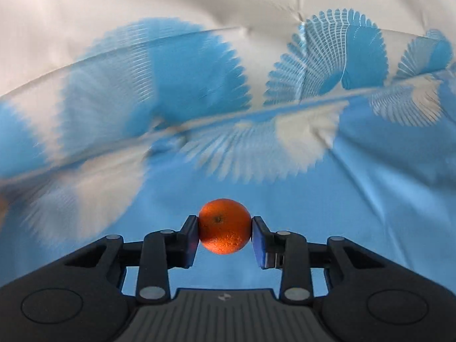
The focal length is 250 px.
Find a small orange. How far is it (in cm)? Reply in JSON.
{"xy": [225, 222], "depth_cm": 13.7}
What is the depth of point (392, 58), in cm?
35.8
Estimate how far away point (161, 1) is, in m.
0.23
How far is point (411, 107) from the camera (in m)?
0.34
